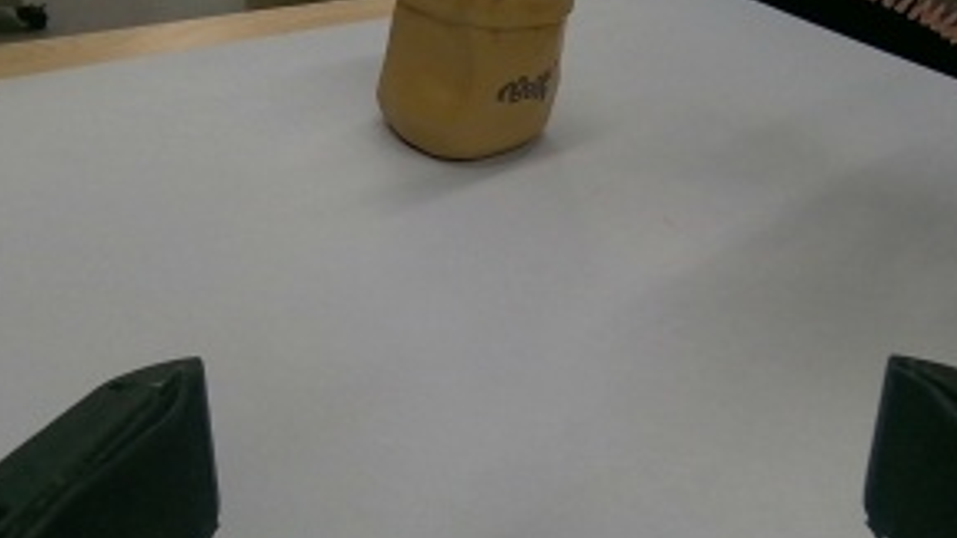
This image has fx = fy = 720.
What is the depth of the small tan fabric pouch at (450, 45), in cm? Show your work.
Actual span ≈ 7.5 cm
Edge pixels: (390, 34), (559, 65)
Span in pixels = sqrt((559 - 390)^2 + (65 - 34)^2) = 172 px
Distance = focal length * actual span / span in pixels = 720 * 7.5 / 172 = 31.4 cm
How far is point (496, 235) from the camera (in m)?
0.29
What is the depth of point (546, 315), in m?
0.25
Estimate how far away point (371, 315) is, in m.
0.24
